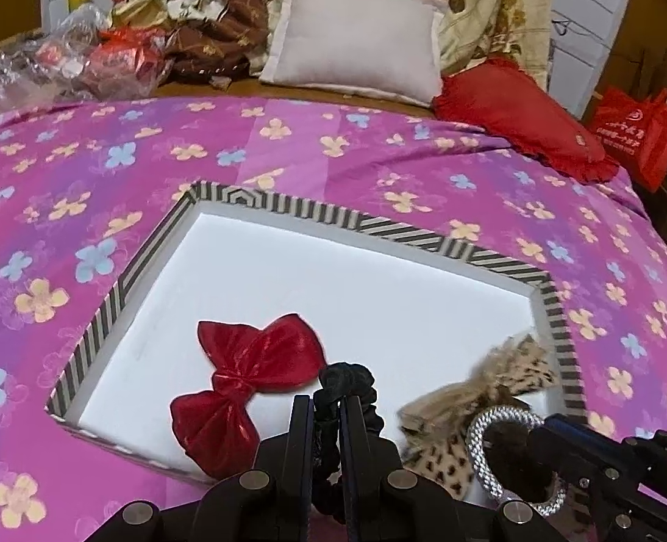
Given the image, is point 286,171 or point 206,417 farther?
point 286,171

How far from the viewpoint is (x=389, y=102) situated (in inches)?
29.77

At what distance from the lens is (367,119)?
1.772 ft

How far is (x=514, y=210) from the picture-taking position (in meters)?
0.448

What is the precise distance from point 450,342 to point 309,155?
268mm

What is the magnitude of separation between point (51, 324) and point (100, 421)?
9.7 centimetres

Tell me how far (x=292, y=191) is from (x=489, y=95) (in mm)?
578

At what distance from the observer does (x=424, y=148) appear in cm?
46.7

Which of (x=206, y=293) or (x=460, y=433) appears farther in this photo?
(x=206, y=293)

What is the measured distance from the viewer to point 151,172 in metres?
0.375

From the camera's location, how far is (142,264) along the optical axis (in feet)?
0.797

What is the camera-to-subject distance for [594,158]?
2.018 ft

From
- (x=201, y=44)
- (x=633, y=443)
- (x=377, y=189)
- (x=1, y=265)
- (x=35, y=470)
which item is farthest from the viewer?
(x=201, y=44)

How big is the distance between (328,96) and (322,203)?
0.521 m

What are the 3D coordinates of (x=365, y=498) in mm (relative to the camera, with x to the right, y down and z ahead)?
(7, 46, 67)

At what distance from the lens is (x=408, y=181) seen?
17.29 inches

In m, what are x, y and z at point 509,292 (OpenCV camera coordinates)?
(0.164, 0.016, 0.324)

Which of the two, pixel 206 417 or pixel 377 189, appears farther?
pixel 377 189

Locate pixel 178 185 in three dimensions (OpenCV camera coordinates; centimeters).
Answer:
(-15.9, -9.3, 36.3)

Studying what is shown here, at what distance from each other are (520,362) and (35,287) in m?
0.365

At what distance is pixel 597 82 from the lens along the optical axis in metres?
0.981

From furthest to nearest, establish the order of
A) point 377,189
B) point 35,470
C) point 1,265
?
point 377,189
point 1,265
point 35,470

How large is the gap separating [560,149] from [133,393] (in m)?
0.769
